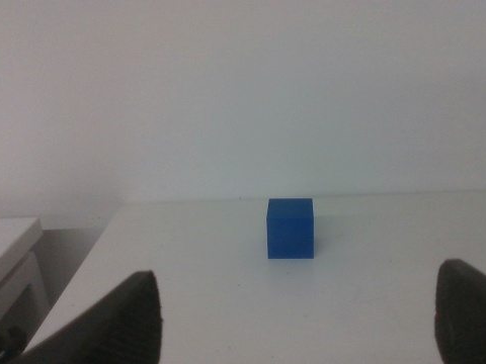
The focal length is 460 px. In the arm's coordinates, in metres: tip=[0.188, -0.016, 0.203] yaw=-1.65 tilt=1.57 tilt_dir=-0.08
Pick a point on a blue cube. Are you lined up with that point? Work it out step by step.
Blue cube: at (291, 228)
Spot straight below the gripper: below the image
Offset right in the image ≈ 0.000 m
Offset up in the image ≈ 0.336 m
Image right, in the arm's axes = (cos(yaw), sin(yaw)) = (cos(-1.65), sin(-1.65)) = (-0.079, -0.997)
Image up, in the arm's axes = (-sin(yaw), cos(yaw)) = (0.997, -0.079)
Move = offset right × image right + offset up × image up = 0.000 × (-0.079, -0.997) + 0.336 × (0.997, -0.079) = (0.335, -0.027) m
Goal = tip + move = (0.188, -0.016) + (0.335, -0.027) = (0.523, -0.043) m
Length of the move = √(0.335² + (-0.027)²) = 0.336 m
Lined up (within 0.02 m)? 0.336 ≥ 0.02, so no
